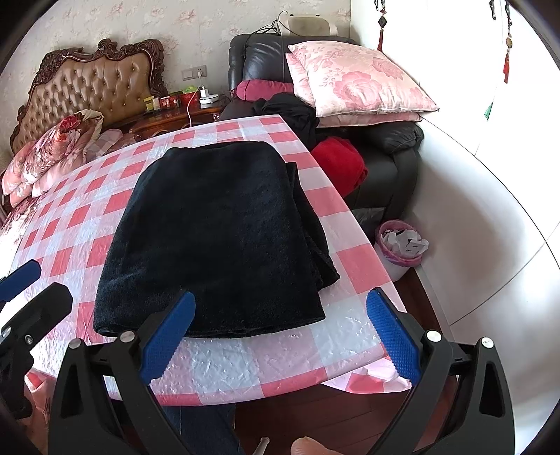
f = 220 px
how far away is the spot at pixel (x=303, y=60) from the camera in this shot I'd say 732 millimetres.
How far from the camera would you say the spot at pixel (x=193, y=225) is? The camera is 216 millimetres from the spot at pixel (x=193, y=225).
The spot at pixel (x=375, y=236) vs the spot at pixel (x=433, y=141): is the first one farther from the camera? yes
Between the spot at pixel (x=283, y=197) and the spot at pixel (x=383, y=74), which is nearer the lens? That would be the spot at pixel (x=283, y=197).
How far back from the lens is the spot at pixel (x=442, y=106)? The spot at pixel (x=442, y=106) sits about 581 millimetres away.
